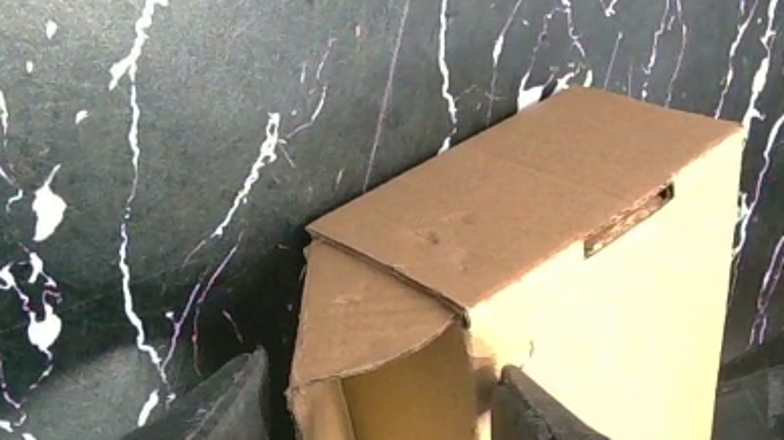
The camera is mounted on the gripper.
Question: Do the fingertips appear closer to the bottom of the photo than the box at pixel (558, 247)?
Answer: Yes.

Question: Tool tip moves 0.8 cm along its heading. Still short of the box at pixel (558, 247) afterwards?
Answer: yes

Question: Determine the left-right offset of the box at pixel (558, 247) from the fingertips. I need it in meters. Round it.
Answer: Close to 0.03 m right.

